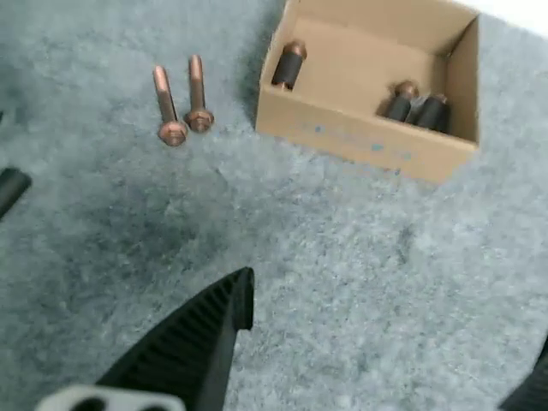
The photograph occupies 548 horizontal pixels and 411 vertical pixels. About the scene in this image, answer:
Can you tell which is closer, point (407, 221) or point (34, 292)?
point (34, 292)

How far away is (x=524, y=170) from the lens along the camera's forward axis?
12.82 inches

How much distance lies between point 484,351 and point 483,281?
0.159ft

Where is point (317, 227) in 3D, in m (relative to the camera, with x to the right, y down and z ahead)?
(0.024, 0.015, 0.273)

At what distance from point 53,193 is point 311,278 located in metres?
0.179

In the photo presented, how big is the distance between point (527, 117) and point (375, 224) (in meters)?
0.197

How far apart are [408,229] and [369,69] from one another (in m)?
0.152

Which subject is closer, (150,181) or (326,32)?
(150,181)

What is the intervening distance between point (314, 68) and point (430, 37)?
0.382 ft

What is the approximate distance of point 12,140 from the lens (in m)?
0.266

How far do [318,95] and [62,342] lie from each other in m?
0.252

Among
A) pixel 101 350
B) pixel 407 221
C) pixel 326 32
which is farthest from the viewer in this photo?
pixel 326 32

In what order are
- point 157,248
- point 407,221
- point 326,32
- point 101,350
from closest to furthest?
1. point 101,350
2. point 157,248
3. point 407,221
4. point 326,32

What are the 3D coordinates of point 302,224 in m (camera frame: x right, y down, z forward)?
(0.013, 0.013, 0.272)

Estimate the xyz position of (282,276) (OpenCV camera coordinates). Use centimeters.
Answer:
(-0.1, 4.6, 25.5)

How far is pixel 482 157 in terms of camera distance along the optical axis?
1.068 feet

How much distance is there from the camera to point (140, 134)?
284 millimetres

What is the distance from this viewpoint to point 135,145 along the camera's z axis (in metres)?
0.279

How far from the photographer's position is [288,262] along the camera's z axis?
259mm

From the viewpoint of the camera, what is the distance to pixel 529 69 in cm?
38.5

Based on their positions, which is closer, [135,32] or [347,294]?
[347,294]

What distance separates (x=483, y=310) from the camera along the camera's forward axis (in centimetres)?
26.7

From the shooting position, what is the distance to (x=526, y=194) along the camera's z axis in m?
0.315
